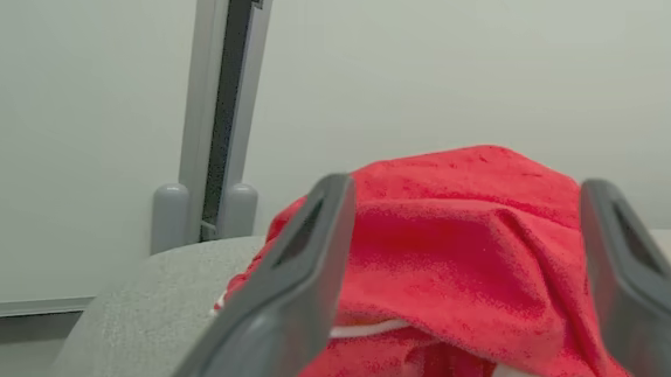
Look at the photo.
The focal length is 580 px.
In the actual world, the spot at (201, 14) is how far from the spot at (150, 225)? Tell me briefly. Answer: Roughly 0.267 m.
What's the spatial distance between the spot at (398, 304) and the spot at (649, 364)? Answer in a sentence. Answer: It comes to 0.120 m.
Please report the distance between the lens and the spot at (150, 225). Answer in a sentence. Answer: That's 0.759 m.
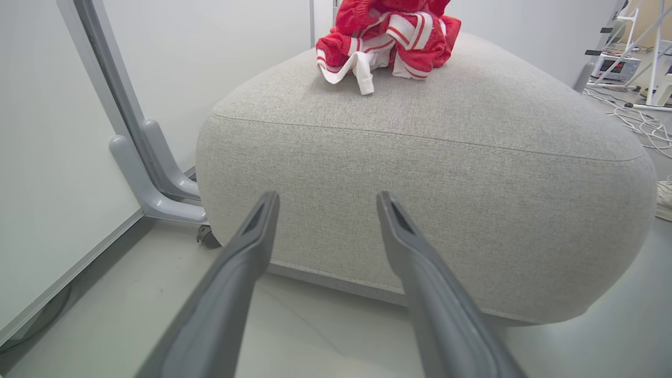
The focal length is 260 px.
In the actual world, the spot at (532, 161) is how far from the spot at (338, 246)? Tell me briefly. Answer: Roughly 0.223 m.
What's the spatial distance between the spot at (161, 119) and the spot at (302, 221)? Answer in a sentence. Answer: It comes to 0.477 m.
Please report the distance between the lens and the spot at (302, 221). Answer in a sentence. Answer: That's 0.313 m.
